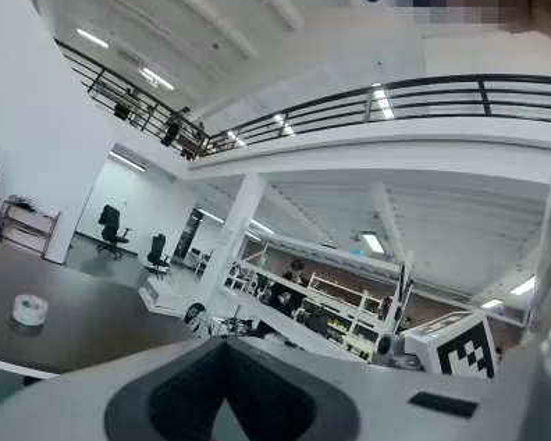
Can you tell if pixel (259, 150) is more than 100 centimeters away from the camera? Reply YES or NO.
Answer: YES
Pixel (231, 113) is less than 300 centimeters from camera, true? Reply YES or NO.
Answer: NO
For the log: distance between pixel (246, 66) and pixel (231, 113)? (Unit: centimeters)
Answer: About 178.3 centimeters, straight-line.
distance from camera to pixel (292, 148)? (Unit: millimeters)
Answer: It's roughly 2757 millimeters from the lens.
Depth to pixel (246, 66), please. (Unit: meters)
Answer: Looks like 5.396 meters.
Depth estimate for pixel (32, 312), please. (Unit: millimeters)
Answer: It's roughly 317 millimeters from the lens.
